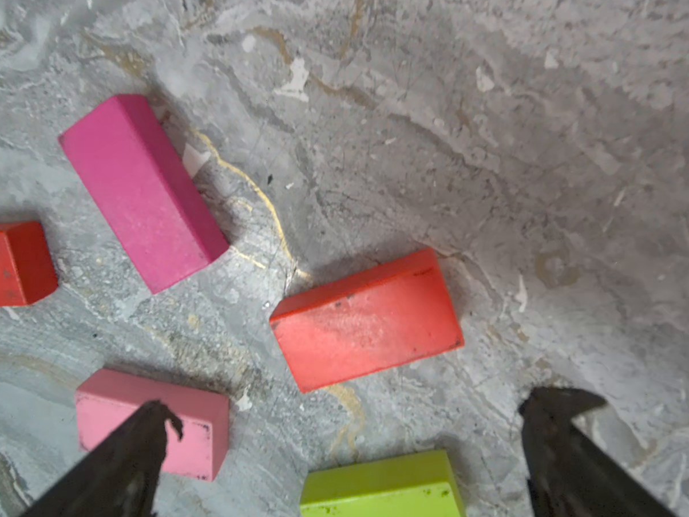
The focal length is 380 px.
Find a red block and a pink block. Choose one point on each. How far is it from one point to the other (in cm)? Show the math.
Red block: at (371, 322), depth ~ 12.7 cm
Pink block: at (123, 156), depth ~ 12.5 cm
Gap in the image plane ~ 9.5 cm
Depth gap = 12.7 - 12.5 = 0.2 cm
Straight-line distance = sqrt(gap in the image plane**2 + depth gap**2) = sqrt(9.5**2 + 0.2**2) = 9.5 cm
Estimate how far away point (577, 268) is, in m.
0.13
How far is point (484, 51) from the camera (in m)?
0.12
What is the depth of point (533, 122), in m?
0.12
